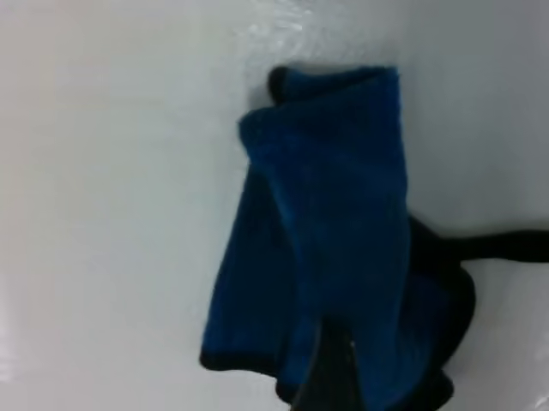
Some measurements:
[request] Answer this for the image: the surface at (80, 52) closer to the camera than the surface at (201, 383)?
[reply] Yes
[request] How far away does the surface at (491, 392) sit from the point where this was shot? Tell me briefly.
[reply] The surface at (491, 392) sits 22.0 cm from the camera.
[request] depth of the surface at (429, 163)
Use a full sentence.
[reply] The surface at (429, 163) appears at a camera distance of 18.1 cm.
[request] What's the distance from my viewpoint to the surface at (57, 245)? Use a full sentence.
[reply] Seen from the camera, the surface at (57, 245) lies at a depth of 19.8 cm.
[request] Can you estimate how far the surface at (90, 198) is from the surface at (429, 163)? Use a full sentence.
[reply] distance from the surface at (429, 163) to the surface at (90, 198) is roughly 12.1 cm
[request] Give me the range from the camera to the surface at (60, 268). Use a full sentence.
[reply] The camera is separated from the surface at (60, 268) by 20.2 cm.
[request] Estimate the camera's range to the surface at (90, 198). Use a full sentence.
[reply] By my estimate, the surface at (90, 198) is 19.0 cm from the camera.
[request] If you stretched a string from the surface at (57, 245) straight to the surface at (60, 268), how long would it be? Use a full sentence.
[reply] The distance from the surface at (57, 245) to the surface at (60, 268) is 1.0 cm.
